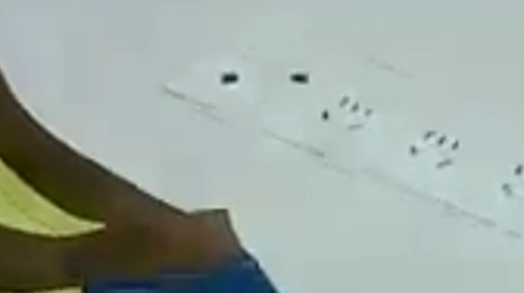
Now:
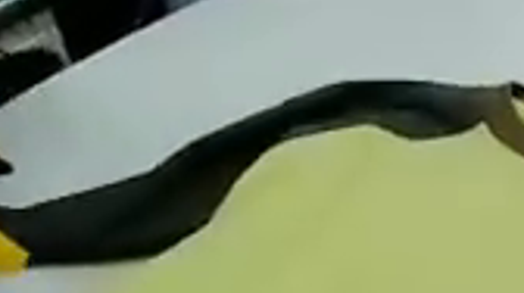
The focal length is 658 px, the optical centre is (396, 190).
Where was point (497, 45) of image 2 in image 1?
[78, 28]
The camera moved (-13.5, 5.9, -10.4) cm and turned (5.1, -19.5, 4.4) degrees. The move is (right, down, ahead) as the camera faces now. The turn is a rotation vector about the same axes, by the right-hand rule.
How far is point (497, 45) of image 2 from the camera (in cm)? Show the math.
Same point in image 1: (78, 28)
Lens distortion: too large to triangulate
Depth by eye ~ 47.2 cm
